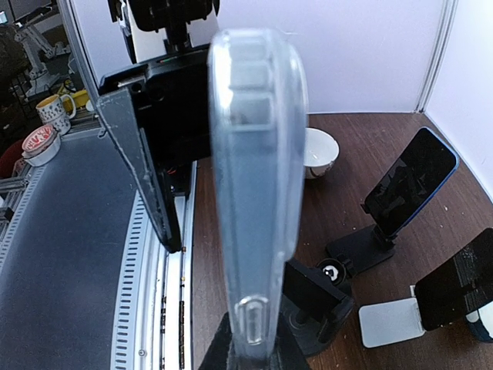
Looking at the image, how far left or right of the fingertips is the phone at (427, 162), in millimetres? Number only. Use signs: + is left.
-215

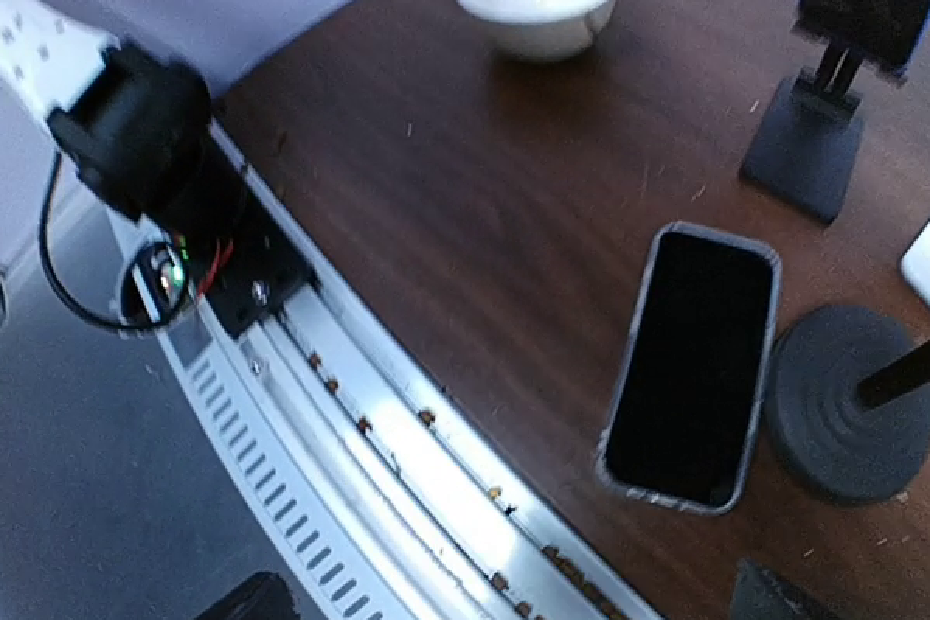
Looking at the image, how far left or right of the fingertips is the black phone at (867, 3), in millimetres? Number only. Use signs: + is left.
-190

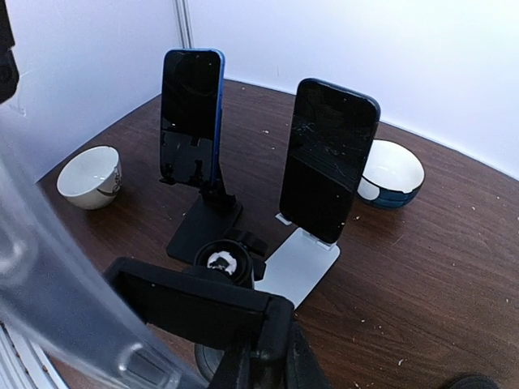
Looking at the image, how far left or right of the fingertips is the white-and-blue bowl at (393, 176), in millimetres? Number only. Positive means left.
-204

